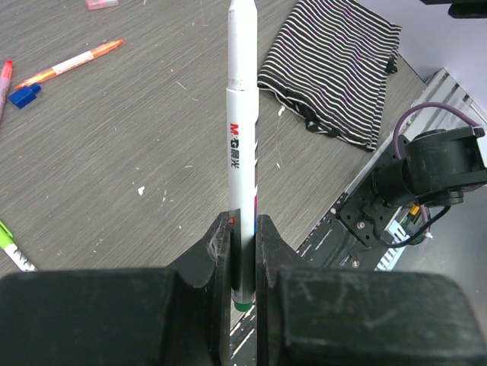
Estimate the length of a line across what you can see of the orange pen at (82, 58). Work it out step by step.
Actual size: about 13.6 cm
Endpoints: (17, 88), (122, 41)
Apparent size = sqrt((122 - 17)^2 + (88 - 41)^2) = 115 px
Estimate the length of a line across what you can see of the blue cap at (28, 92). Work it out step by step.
Actual size: about 3.3 cm
Endpoints: (13, 103), (38, 85)
Apparent size = sqrt((38 - 13)^2 + (103 - 85)^2) = 31 px
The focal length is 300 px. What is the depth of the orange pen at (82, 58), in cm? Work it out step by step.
Depth = focal length * actual size / apparent size = 300 * 13.6 / 115 = 35.5 cm
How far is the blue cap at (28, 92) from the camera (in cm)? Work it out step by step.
Depth = focal length * actual size / apparent size = 300 * 3.3 / 31 = 31.9 cm
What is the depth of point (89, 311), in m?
0.032
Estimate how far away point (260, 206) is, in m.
0.395
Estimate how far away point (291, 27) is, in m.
0.474
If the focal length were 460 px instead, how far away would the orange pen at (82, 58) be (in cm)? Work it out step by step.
Depth = focal length * actual size / apparent size = 460 * 13.6 / 115 = 54.4 cm
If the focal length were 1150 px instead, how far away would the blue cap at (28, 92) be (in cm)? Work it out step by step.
Depth = focal length * actual size / apparent size = 1150 * 3.3 / 31 = 122.4 cm
